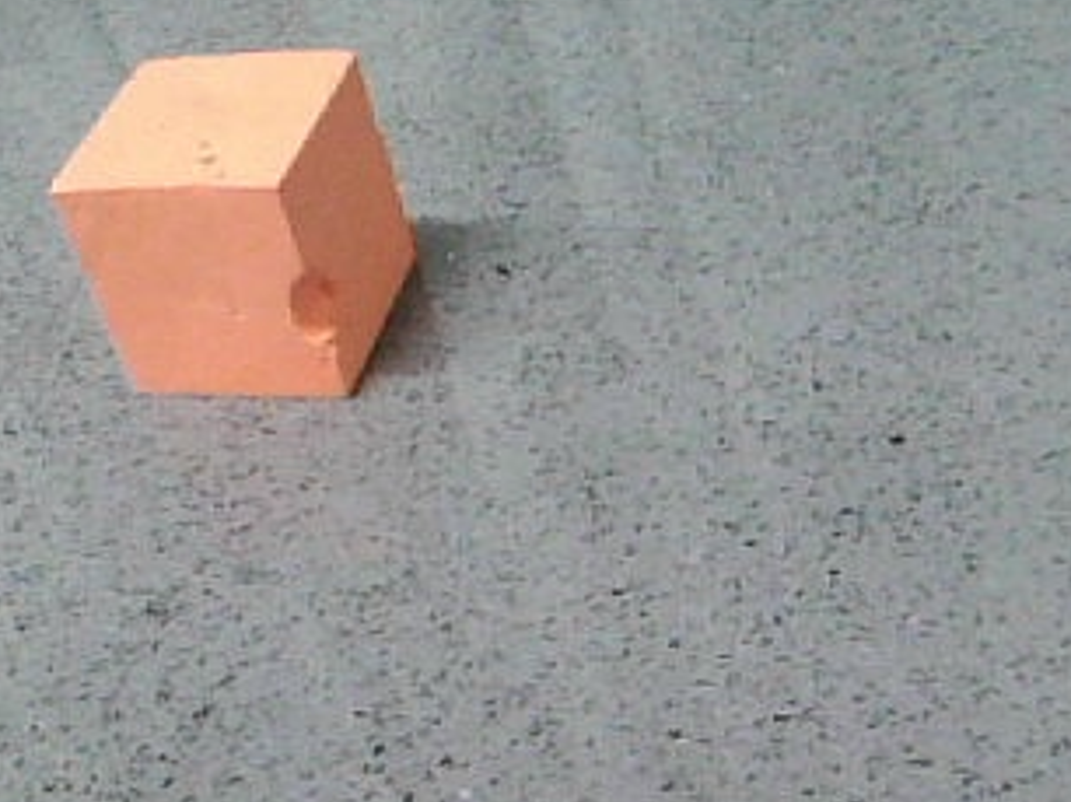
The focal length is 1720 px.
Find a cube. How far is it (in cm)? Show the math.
Pixel: (239, 229)
Endpoints: (224, 58), (245, 393)
Size in the image = √((245 − 224)² + (393 − 58)²) = 336 px
Physical size ≈ 8.3 cm
Distance from the camera = focal length × physical size ÷ size in the image = 1720 × 8.3 ÷ 336 = 42.5 cm
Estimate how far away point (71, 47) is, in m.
0.595
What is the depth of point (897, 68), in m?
0.493
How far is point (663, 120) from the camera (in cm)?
49.5
